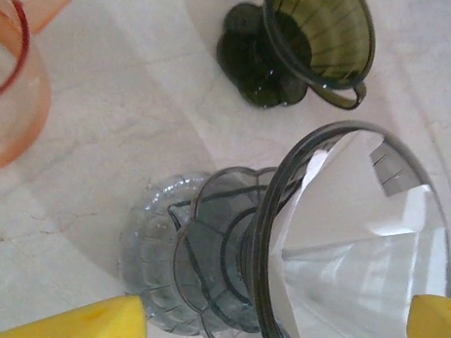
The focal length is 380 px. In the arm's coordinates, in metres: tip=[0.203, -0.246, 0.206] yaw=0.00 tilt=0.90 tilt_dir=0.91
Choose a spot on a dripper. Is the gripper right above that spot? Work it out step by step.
Dripper: at (221, 257)
Where the gripper would land: (93, 278)
Error right in the picture ≈ 0.034 m
Error up in the picture ≈ 0.013 m
Picture right, in the arm's axes = (cos(yaw), sin(yaw)) = (cos(0.00), sin(0.00)) = (1.000, 0.000)
Picture up, in the arm's axes = (-sin(yaw), cos(yaw)) = (0.000, 1.000)
Move = error right * picture right + error up * picture up = 0.034 * (1.000, 0.000) + 0.013 * (0.000, 1.000) = (0.034, 0.013) m
New position = tip + move = (0.203, -0.246) + (0.034, 0.013) = (0.237, -0.233) m
Distance to move = sqrt(0.034^2 + 0.013^2) = 0.036 m
Lined up (within 0.02 m)? 0.036 >= 0.02, so no
